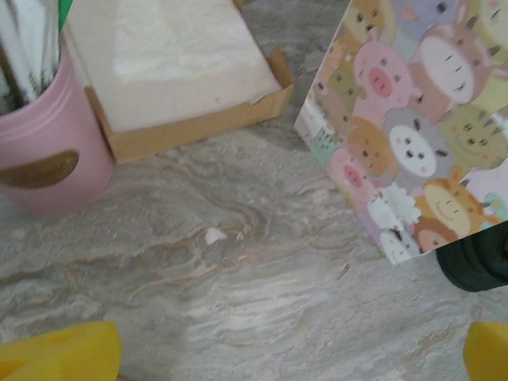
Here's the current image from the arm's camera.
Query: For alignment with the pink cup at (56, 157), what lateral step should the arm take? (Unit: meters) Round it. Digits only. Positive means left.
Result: +0.18
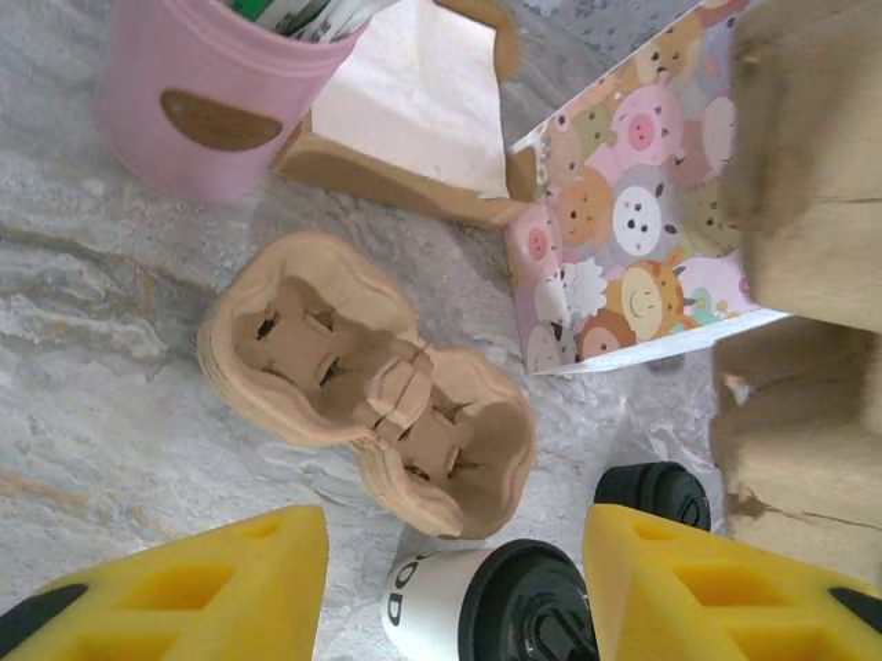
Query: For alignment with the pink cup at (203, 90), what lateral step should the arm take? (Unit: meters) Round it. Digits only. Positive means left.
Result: +0.12
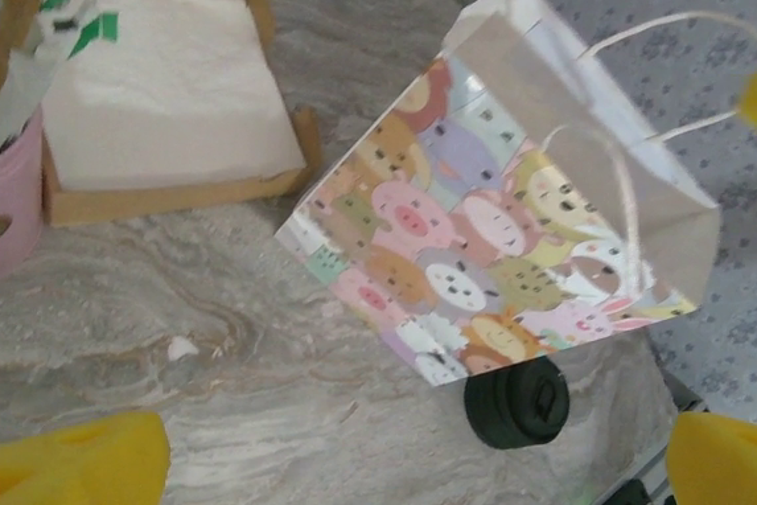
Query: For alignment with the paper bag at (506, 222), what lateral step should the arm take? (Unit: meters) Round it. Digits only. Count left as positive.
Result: -0.05
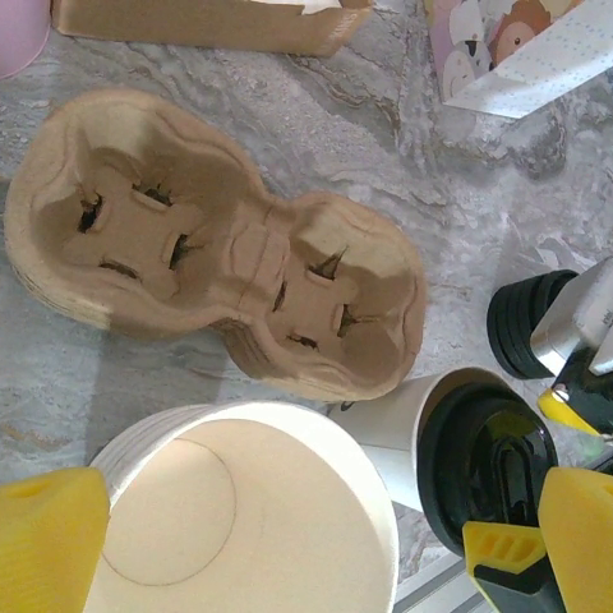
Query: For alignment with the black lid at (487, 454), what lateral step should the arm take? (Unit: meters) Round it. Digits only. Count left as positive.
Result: -0.08
